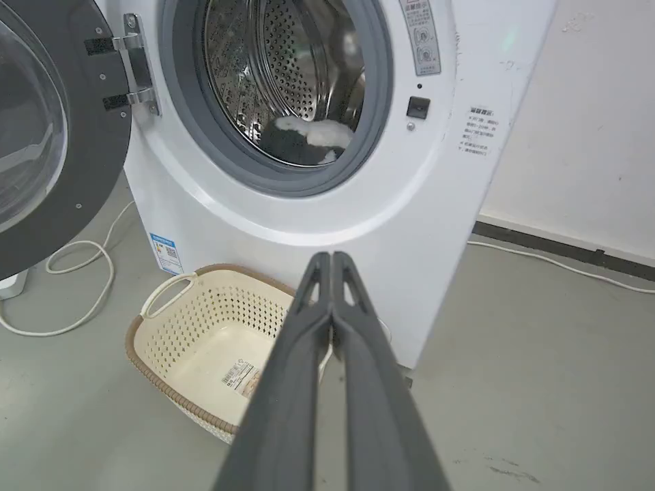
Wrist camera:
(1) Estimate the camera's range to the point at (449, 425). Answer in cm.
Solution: 57 centimeters.
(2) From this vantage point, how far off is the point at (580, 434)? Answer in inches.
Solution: 22 inches.
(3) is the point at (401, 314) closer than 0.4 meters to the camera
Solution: Nope.
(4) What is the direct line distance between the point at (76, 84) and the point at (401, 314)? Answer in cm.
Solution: 56 centimeters.
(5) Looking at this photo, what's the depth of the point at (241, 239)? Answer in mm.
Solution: 596 millimeters.
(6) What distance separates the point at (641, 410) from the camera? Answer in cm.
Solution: 60 centimeters.
